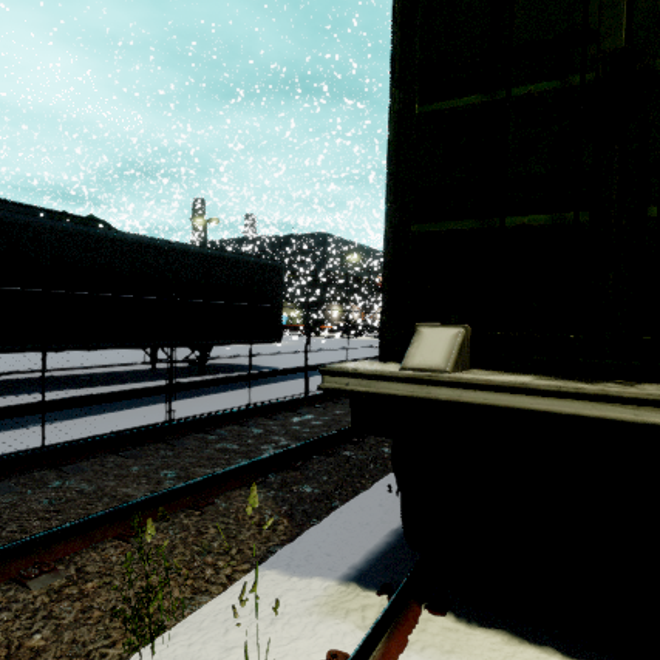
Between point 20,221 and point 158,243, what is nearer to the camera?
point 20,221

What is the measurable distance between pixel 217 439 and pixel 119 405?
6.10 metres

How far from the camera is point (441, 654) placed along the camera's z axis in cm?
244

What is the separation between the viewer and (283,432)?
24.8 feet

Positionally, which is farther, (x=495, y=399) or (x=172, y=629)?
(x=172, y=629)

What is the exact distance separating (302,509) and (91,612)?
2037 mm

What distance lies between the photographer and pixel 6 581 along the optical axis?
3137 mm

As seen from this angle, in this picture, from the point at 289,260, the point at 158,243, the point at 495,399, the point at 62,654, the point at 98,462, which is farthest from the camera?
the point at 289,260

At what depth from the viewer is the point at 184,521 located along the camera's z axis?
4.09 meters

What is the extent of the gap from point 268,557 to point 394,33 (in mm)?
3706

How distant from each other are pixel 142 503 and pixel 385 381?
2543 mm

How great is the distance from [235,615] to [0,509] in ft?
10.1

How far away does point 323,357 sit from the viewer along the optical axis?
905 inches

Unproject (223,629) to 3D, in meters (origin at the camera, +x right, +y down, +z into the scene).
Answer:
(-0.59, 1.66, 2.73)

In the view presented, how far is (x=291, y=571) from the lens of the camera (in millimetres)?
3395

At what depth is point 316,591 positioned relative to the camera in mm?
3068

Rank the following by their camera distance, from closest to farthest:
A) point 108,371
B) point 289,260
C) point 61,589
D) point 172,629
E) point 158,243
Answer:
1. point 172,629
2. point 61,589
3. point 158,243
4. point 108,371
5. point 289,260

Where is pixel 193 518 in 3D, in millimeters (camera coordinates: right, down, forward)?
(-1134, 1583, 4159)

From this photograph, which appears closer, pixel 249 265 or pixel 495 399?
pixel 495 399

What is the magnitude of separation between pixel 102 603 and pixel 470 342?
106 inches

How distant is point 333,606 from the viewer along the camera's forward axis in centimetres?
285

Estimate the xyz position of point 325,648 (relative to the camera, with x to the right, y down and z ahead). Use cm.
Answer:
(-2, 162, 248)

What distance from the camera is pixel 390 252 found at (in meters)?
3.06
